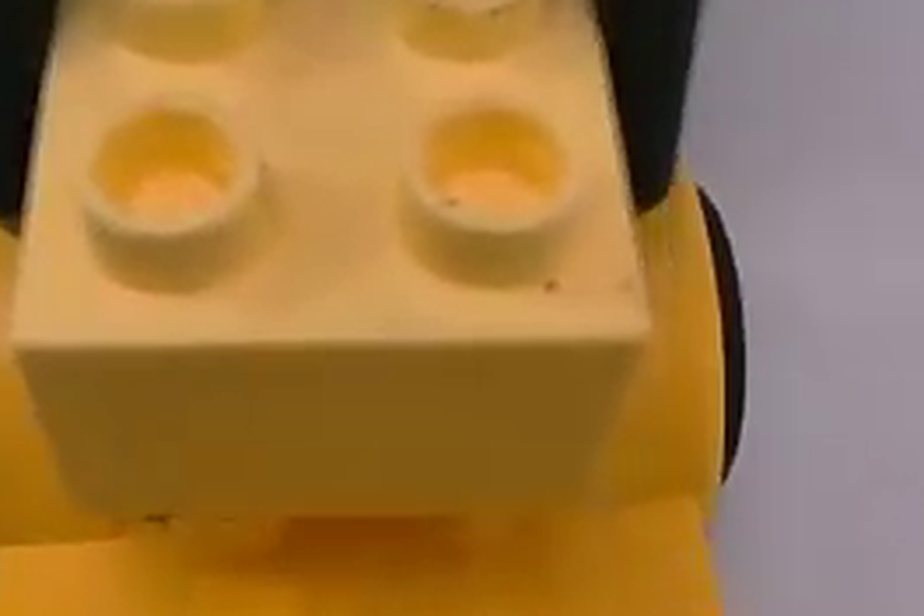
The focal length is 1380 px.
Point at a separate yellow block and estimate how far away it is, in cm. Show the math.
Position in the image: (334, 260)
Edge pixels: (28, 201), (627, 197)
Size in the image = sqrt((627 - 28)**2 + (201 - 197)**2) = 599 px
Real size ~ 3.1 cm
Distance = focal length * real size / size in the image = 1380 * 3.1 / 599 = 7.1 cm
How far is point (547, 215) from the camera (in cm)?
6.8
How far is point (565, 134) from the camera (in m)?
0.071
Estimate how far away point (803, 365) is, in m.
0.130
